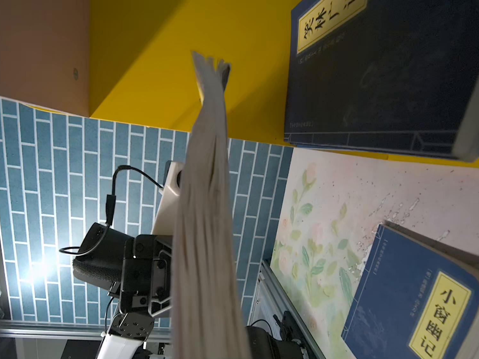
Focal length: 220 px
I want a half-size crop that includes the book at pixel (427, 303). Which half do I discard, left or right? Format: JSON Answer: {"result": "left"}
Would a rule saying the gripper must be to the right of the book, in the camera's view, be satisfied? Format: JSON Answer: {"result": "no"}
